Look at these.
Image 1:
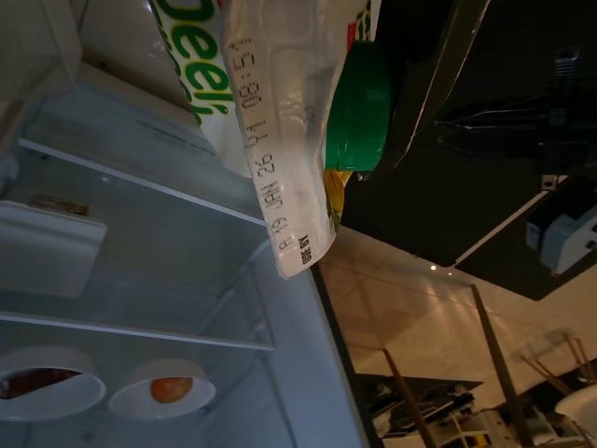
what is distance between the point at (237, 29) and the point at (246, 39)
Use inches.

0.1 in.

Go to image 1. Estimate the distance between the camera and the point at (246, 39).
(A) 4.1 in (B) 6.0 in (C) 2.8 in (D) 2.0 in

C

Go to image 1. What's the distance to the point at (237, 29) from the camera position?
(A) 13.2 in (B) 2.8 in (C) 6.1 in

B

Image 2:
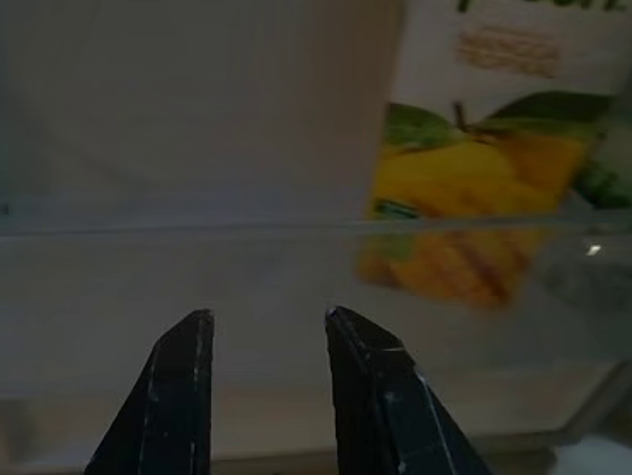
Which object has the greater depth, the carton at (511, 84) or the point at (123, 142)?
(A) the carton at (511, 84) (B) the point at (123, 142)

B

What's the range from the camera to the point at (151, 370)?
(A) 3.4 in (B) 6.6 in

A

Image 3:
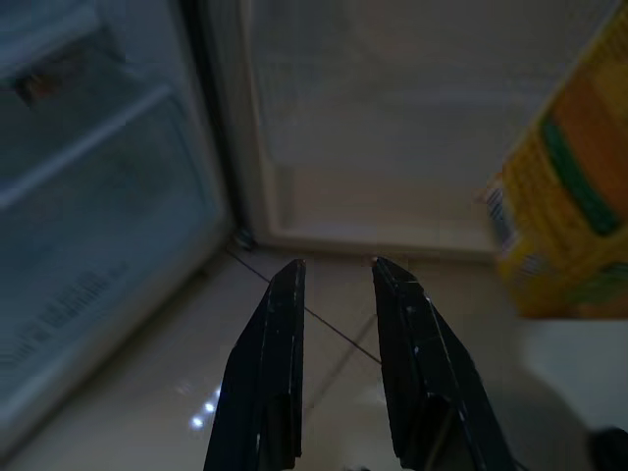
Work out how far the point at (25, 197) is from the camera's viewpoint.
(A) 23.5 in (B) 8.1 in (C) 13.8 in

C

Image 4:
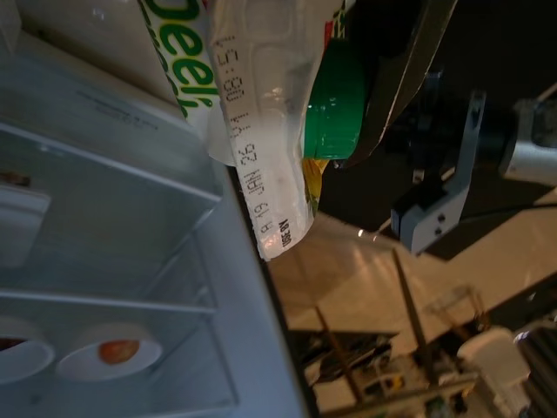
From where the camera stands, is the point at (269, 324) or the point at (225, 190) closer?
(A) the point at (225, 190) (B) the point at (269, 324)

B

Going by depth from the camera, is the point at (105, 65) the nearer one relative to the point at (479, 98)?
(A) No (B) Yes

A

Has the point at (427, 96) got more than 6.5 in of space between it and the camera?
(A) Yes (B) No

A

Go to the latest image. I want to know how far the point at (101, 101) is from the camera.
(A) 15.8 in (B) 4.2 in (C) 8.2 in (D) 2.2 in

A

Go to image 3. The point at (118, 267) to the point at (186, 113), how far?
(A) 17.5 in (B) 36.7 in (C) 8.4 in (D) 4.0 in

C

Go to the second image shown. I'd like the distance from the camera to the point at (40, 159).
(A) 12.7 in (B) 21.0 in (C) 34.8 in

A

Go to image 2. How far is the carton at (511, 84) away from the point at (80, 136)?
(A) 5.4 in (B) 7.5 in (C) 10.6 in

B

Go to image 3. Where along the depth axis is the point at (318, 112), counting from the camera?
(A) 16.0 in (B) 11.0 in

A

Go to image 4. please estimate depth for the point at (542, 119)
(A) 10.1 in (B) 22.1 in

A

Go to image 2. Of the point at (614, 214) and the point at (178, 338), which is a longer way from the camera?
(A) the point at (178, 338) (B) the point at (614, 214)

B

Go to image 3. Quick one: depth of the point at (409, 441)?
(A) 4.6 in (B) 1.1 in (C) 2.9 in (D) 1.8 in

C

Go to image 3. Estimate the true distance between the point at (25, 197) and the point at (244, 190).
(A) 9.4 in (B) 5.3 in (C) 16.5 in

A

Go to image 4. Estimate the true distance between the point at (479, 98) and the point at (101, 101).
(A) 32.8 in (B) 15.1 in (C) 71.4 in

B

